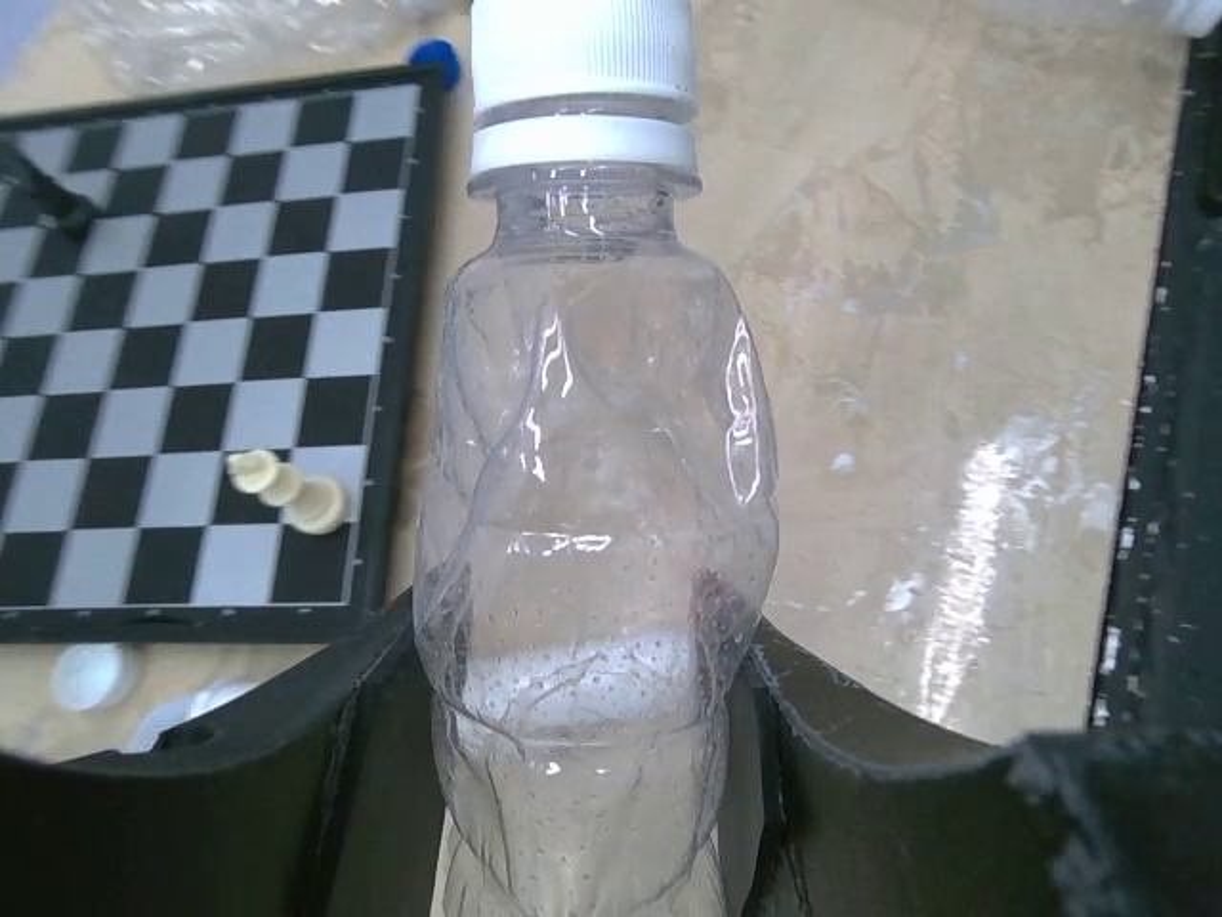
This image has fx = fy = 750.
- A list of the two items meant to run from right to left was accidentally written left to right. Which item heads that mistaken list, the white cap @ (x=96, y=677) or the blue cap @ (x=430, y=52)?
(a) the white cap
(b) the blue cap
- (a)
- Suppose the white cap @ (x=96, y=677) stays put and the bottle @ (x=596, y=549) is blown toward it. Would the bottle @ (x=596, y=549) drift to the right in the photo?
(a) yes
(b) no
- (b)
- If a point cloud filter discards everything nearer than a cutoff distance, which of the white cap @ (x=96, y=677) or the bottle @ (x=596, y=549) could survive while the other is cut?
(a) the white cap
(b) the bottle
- (a)
